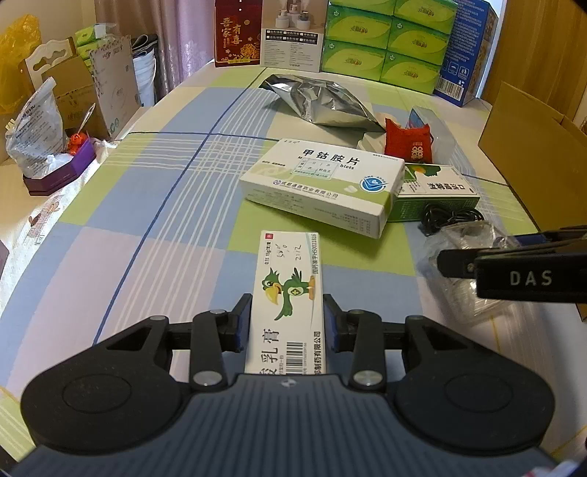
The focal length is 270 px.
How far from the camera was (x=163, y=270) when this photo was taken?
0.19 metres

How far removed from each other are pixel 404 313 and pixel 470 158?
310 millimetres

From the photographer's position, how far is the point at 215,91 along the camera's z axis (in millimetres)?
415

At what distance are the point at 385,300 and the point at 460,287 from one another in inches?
2.19

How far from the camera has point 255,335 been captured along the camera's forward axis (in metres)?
0.13

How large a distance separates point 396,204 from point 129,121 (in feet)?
4.11

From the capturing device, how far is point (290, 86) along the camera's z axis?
33.5cm

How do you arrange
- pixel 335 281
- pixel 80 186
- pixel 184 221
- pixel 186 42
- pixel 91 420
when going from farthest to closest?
pixel 186 42, pixel 80 186, pixel 184 221, pixel 335 281, pixel 91 420

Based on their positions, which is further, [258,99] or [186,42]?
[186,42]

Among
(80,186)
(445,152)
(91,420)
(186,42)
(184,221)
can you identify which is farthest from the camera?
(186,42)

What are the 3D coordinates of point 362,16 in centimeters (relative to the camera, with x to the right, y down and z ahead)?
(14.9, -43.5, 40.8)

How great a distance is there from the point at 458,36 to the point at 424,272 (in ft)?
1.86

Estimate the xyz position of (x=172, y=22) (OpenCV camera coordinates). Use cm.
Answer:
(-62.9, -114.7, 106.5)

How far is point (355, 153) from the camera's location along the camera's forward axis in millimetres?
220

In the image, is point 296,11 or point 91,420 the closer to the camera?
point 91,420

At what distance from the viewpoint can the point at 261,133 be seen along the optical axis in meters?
0.33

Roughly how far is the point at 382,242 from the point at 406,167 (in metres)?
0.09

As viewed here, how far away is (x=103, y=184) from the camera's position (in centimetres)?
25.1

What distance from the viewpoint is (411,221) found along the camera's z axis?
239 mm

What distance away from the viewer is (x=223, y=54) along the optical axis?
1.613 feet

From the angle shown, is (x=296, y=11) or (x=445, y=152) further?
(x=296, y=11)

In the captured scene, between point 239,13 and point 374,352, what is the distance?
613 millimetres

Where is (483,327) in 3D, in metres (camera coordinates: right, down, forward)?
(0.154, 0.074, 0.167)
